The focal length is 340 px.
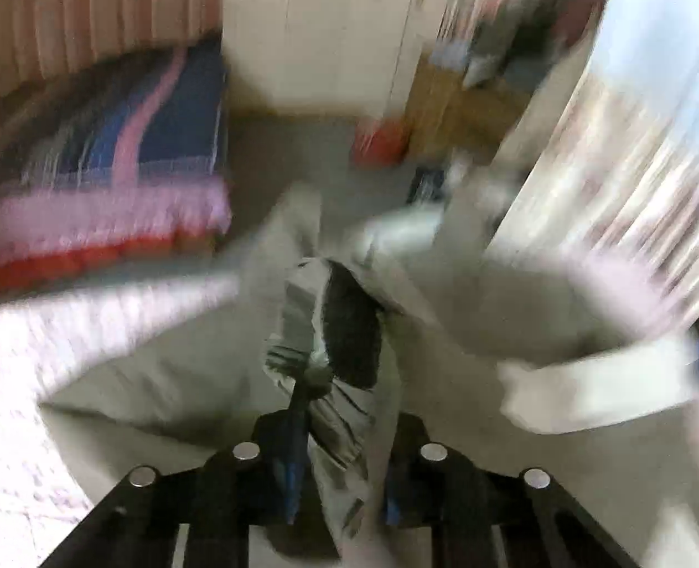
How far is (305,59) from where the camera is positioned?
190.6 centimetres

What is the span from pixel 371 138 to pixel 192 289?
170.5 centimetres

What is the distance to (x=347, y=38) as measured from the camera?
6.077 feet

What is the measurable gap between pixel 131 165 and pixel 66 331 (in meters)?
0.794

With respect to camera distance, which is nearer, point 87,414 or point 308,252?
point 87,414

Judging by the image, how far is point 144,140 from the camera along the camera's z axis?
0.817 m

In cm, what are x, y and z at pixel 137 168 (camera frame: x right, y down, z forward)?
(-59.8, -34.1, 80.1)

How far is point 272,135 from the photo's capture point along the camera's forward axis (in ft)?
6.426

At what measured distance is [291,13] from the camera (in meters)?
1.626

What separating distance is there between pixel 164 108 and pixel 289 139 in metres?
1.079

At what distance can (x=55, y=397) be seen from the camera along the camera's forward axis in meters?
0.138

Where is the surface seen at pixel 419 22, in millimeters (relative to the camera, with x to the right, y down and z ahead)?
(496, -1805, 1816)

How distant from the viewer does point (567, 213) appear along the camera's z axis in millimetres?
411

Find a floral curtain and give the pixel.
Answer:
[641,170]

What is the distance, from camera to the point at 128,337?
22.4 centimetres

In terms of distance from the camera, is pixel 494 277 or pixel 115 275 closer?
pixel 494 277

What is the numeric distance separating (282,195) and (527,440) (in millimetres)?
1541

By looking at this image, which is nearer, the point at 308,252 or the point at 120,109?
the point at 308,252
